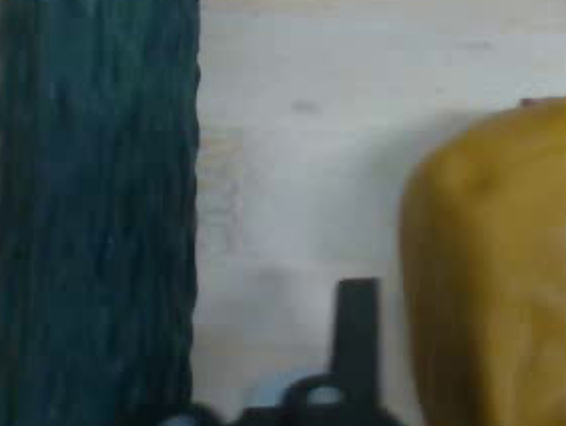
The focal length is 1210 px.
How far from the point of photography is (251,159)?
0.782ft

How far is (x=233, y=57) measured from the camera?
0.243 m

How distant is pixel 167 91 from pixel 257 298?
0.043m

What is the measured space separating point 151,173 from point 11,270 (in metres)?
0.029

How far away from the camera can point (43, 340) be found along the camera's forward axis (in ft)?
0.687

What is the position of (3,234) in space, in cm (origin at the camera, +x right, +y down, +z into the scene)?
(-4.9, 0.4, 21.8)

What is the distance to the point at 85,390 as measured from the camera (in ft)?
0.680

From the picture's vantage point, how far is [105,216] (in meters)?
0.214

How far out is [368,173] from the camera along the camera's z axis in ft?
0.783

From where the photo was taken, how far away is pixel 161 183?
219mm

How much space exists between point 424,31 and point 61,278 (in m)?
0.089

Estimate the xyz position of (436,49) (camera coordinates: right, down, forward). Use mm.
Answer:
(31, -33, 245)

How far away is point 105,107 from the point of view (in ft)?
0.712

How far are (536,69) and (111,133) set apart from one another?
3.46 inches

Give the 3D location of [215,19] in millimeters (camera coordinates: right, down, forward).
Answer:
(-13, -39, 244)

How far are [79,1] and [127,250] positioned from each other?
0.046 m

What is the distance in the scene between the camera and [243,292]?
0.764ft
